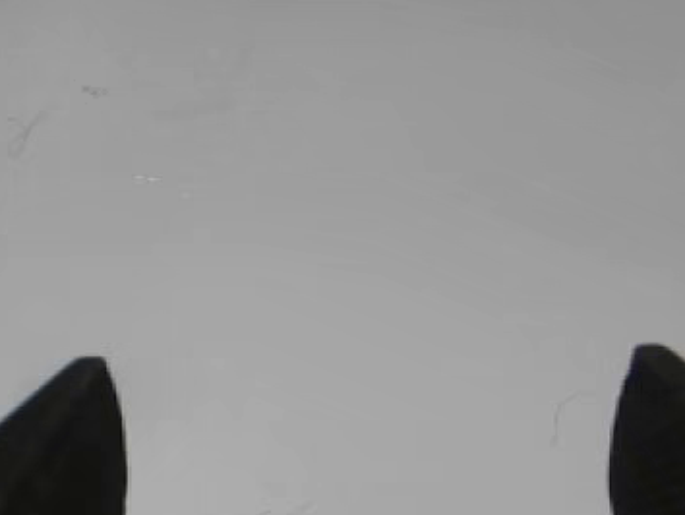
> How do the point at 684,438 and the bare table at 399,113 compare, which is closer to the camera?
The point at 684,438.
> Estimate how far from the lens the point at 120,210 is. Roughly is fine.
Approximately 40 centimeters.
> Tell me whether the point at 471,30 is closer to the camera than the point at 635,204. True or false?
False.
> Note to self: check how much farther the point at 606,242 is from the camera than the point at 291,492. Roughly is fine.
Approximately 6 centimeters.
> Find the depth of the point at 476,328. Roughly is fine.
Approximately 37 centimeters.
